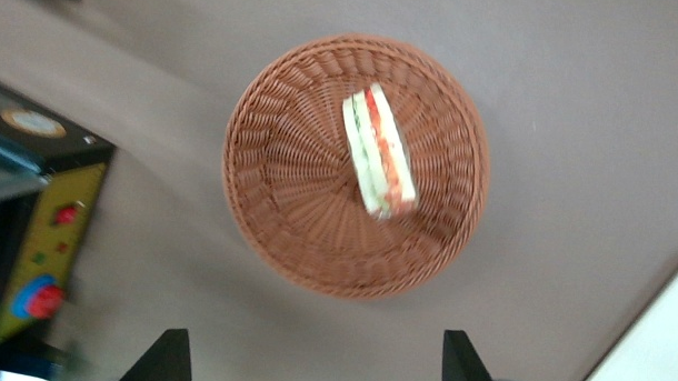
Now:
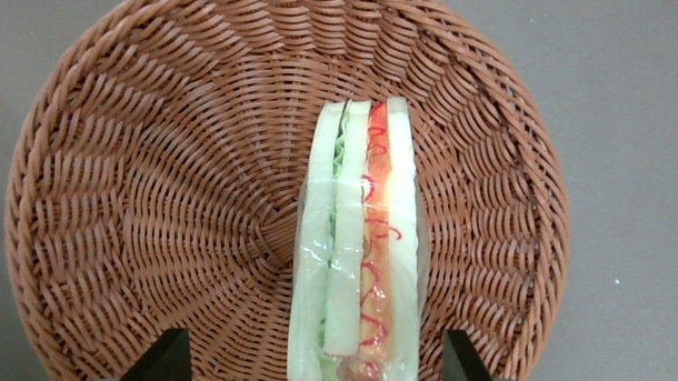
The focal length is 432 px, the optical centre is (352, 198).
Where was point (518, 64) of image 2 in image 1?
[434, 39]
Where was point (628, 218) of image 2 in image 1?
[528, 93]
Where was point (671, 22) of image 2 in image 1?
out of view
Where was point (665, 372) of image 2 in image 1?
[584, 169]
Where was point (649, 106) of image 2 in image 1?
[514, 29]
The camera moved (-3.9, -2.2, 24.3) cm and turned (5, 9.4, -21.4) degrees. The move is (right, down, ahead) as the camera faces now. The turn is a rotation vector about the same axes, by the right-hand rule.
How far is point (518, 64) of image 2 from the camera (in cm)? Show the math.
Same point in image 1: (434, 39)
Lens distortion: small
Corrected for the turn = (434, 39) rotated by (-5, -9.4, 21.4) degrees = (405, 109)
Shift in x = 405 - 518 = -113 px
Pixels from centre = 405 - 352 = 53 px
Depth = (focal length * move right - pixels from centre * move ahead) / shift = (432 * (-3.9) - 53 * 24.3) / (-113) = (-1684.8 - 1287.9) / (-113) = -2972.7 / (-113) = 26.3 cm
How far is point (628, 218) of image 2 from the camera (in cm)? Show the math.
Same point in image 1: (528, 93)
Lens distortion: small
Corrected for the turn = (528, 93) rotated by (-5, -9.4, 21.4) degrees = (467, 190)
Shift in x = 467 - 628 = -161 px
Pixels from centre = 467 - 352 = 115 px
Depth = (focal length * move right - pixels from centre * move ahead) / shift = (432 * (-3.9) - 115 * 24.3) / (-161) = (-1684.8 - 2794.5) / (-161) = -4479.3 / (-161) = 27.8 cm
